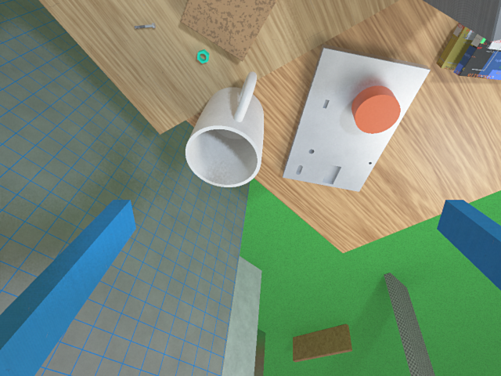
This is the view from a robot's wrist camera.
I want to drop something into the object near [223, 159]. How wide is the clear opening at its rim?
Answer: ~3.0 inches.
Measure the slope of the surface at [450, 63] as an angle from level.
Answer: ~0°.
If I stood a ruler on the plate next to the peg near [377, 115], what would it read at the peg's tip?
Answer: ~1.0 inches.
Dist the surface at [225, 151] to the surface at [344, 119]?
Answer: ~6.4 inches.
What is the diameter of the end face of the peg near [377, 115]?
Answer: ~2.0 inches.
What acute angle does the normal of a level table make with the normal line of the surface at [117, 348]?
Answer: ~90°.
